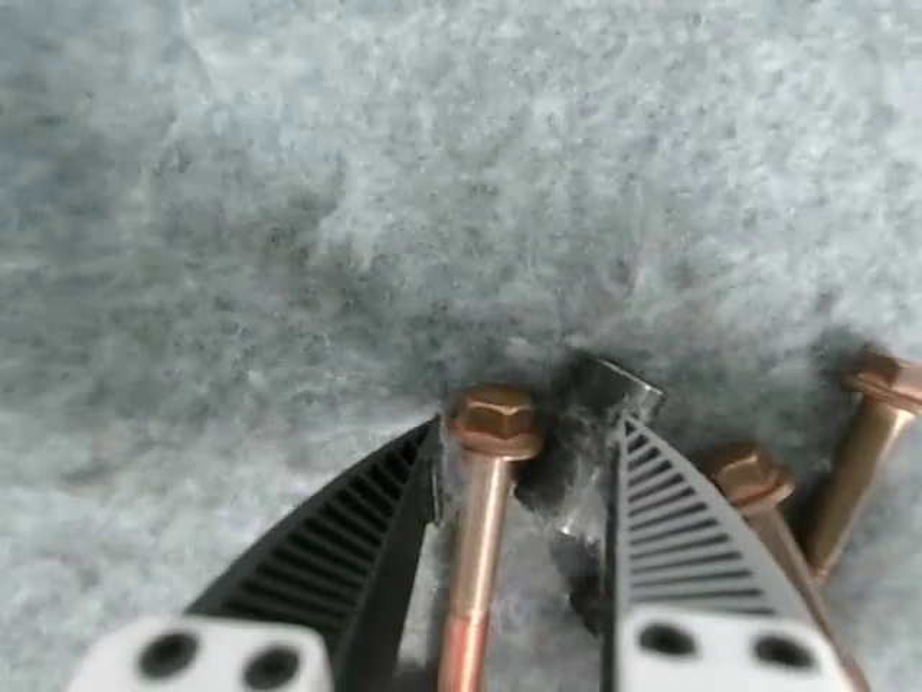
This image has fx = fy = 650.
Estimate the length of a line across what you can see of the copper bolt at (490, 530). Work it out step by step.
Real span ≈ 5.4 cm
Edge pixels: (486, 639), (496, 386)
Span in the image = √((496 − 486)² + (639 − 386)²) = 253 px
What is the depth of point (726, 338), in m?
0.129
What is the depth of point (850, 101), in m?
0.122
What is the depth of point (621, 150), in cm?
12.3
